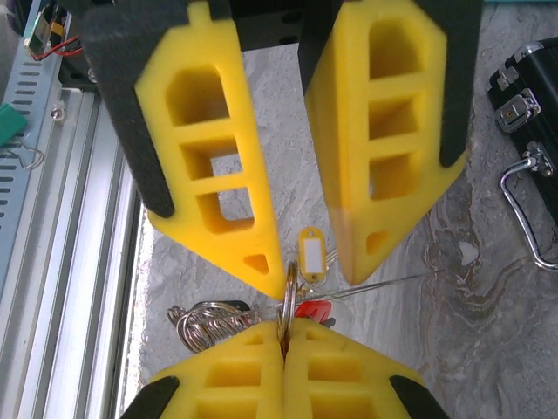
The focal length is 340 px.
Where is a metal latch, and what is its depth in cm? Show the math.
Position in the image: (521, 108)
Edges: (509, 100), (525, 122)
Size in the image = √((525 − 509)² + (122 − 100)²) = 27 px
Physical size ≈ 2.6 cm
Depth = focal length × physical size ÷ size in the image = 340 × 2.6 ÷ 27 = 32.7 cm
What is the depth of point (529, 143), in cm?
31.4
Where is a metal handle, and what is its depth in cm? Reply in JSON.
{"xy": [532, 163], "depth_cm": 30.7}
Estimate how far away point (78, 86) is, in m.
0.32
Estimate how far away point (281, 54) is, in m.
0.36
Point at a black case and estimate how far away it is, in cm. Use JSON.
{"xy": [524, 86], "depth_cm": 30.9}
